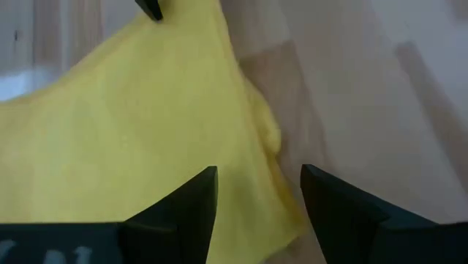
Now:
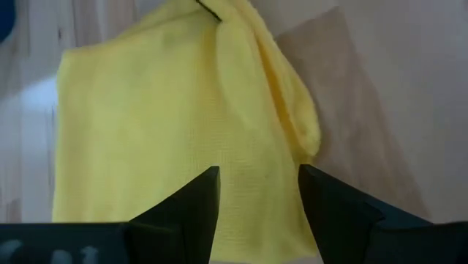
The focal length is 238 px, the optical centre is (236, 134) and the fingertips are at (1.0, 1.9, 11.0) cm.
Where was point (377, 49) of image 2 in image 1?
[322, 82]
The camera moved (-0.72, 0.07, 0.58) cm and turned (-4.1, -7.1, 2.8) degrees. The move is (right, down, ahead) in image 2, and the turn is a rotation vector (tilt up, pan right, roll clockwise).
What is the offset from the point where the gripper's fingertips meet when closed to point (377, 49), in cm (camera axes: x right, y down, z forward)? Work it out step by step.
Match in image 1: (322, 82)
Lens distortion: small
With the camera's turn undone = (322, 82) rotated by (4.1, 7.1, -2.8) degrees = (356, 55)
Shift in x = 356 - 377 = -21 px
Pixels from centre = 356 - 236 = 120 px
Depth = (focal length * move right - pixels from centre * move ahead) / shift = (238 * (-0.72) - 120 * 0.58) / (-21) = (-171.36 - 69.6) / (-21) = -240.96 / (-21) = 11.5 cm
Right of the camera = (x - centre x) * depth / focal length = (377 - 236) * 11.5 / 238 = 6.8 cm
Down from the camera = (y - centre y) * depth / focal length = (49 - 134) * 11.5 / 238 = -4.1 cm
From the fingertips = (right, down, depth) - fingertips = (6.8, -4.1, 11.5) - (1.0, 1.9, 11.0) = (5.8, -6.0, 0.5) cm
Between the fingers? no
